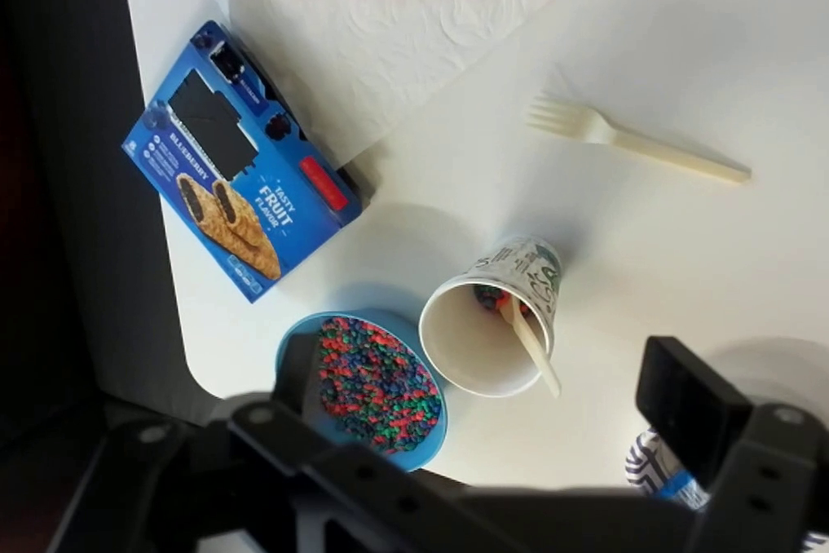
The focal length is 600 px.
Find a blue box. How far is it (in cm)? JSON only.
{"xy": [320, 232], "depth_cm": 52.0}
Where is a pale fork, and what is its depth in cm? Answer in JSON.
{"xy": [653, 151], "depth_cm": 41.1}
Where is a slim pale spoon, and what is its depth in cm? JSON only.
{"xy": [533, 349], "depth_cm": 39.1}
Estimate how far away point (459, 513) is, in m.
0.080
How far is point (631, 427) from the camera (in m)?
0.516
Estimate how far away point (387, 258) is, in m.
0.548
